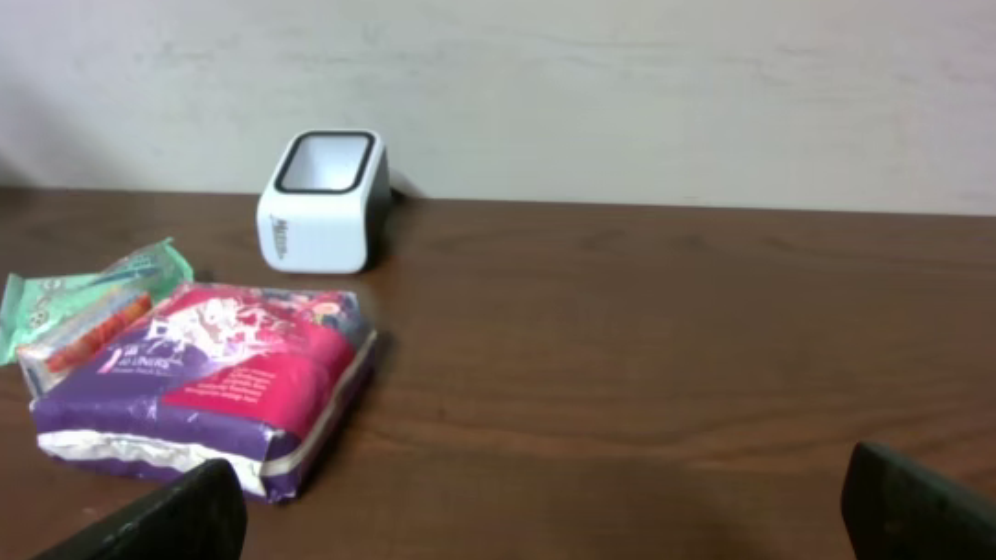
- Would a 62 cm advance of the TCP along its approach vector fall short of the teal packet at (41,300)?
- no
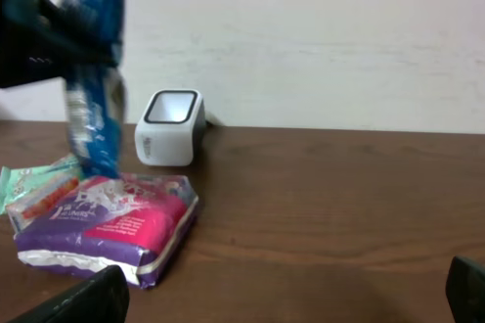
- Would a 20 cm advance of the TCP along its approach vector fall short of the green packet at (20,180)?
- yes
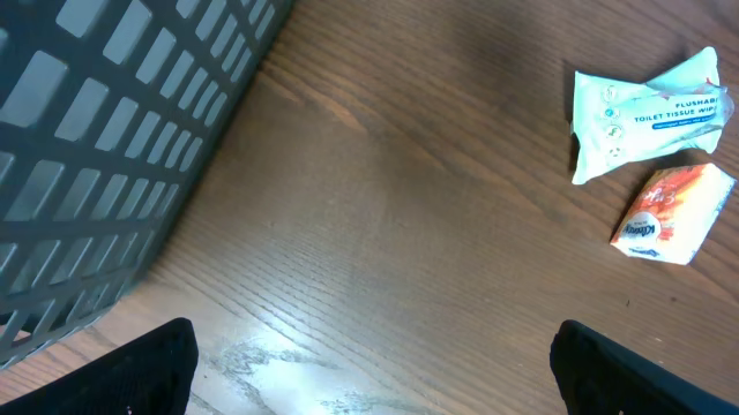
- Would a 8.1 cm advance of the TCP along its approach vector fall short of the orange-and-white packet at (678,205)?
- yes
